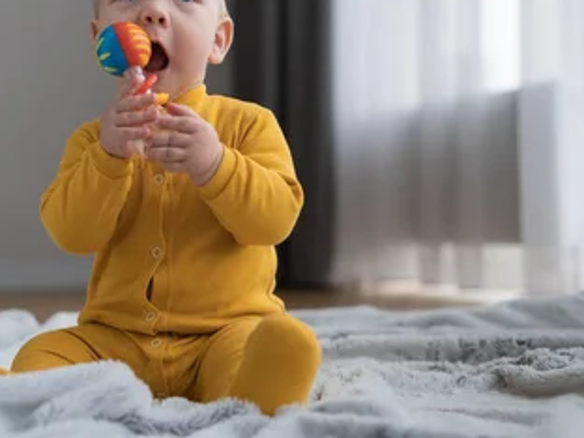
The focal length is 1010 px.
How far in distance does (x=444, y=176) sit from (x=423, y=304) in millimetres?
352

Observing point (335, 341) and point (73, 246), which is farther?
point (335, 341)

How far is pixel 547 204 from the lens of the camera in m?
2.16

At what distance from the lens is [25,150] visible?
3.26m

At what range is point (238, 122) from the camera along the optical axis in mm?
1055

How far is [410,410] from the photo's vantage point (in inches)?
32.7

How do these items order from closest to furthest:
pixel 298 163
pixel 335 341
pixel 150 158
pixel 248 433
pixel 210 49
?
pixel 248 433
pixel 150 158
pixel 210 49
pixel 335 341
pixel 298 163

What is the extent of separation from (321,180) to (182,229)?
1839 mm

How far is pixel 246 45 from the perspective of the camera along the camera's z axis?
3.12 meters

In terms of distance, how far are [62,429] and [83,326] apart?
35cm

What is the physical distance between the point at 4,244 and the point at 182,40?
7.94 feet

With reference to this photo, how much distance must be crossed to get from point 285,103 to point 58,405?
2.34 m

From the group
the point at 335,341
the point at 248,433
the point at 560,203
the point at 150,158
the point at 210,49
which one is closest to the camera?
the point at 248,433

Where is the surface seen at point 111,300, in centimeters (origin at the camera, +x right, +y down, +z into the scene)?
(-18, 8, 98)

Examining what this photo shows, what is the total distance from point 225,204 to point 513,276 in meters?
1.53

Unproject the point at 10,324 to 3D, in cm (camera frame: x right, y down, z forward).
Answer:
(-43, 16, 152)

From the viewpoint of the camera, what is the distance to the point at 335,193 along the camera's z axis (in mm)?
2810

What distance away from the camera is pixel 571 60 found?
2085mm

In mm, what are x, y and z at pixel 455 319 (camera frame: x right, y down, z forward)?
(228, 141, 1432)

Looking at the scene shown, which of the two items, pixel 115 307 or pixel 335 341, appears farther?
pixel 335 341

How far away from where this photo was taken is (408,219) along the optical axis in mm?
2599

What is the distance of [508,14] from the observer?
231cm
